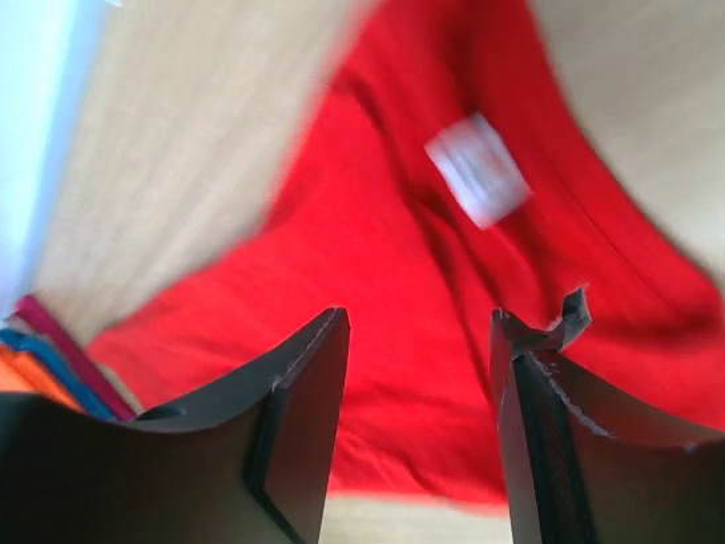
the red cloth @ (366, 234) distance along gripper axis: 7.8 cm
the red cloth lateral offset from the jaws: 2.5 cm left
